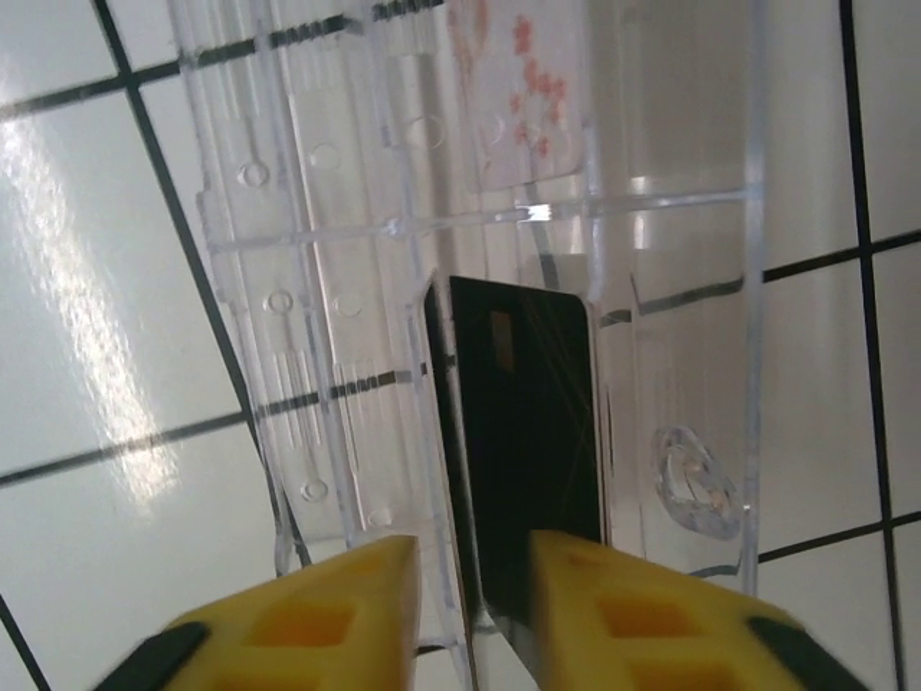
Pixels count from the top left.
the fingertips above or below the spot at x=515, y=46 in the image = below
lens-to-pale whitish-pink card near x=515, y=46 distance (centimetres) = 15.7
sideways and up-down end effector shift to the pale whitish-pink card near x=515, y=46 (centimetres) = right 1.3; up 7.8
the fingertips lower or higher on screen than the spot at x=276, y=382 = lower
